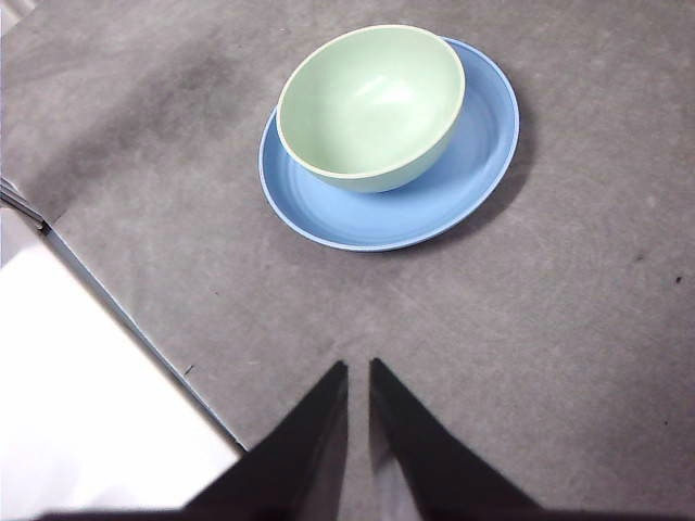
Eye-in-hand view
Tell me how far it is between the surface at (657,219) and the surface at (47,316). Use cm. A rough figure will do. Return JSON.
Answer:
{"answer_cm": 47}
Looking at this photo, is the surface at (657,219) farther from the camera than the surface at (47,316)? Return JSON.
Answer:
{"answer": false}
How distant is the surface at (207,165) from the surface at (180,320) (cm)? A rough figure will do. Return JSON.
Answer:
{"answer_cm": 15}
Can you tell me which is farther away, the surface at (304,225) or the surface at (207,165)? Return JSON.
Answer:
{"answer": "surface at (207,165)"}
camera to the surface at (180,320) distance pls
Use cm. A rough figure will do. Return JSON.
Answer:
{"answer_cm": 38}
